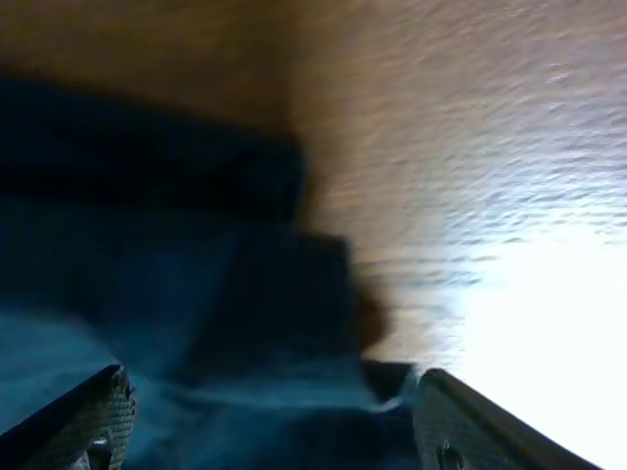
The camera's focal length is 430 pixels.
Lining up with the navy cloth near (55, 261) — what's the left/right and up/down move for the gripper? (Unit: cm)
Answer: 7.6cm to the left and 0.1cm up, then it's aligned.
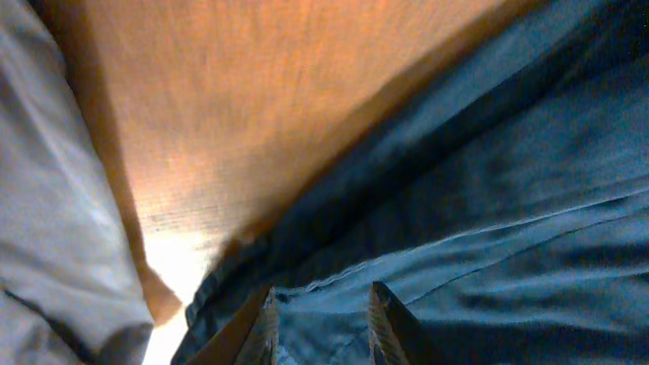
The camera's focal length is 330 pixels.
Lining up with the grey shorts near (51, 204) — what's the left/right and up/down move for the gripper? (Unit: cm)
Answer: 11.3cm to the left and 0.5cm up, then it's aligned.
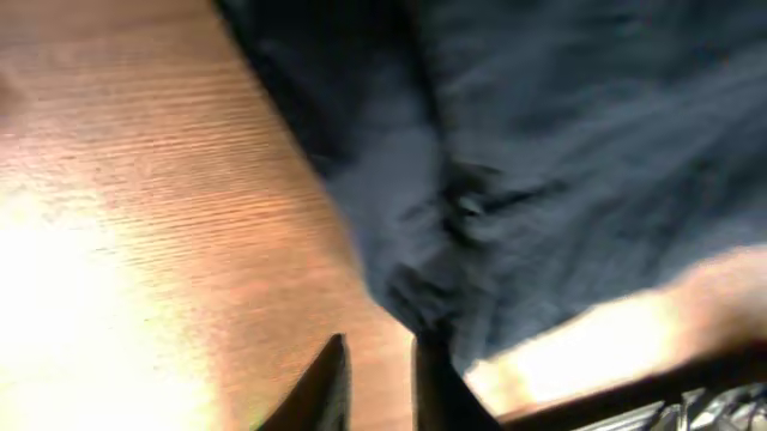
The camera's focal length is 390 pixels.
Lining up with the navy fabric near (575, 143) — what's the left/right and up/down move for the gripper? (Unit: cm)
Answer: 8.3cm to the right and 2.7cm up, then it's aligned.
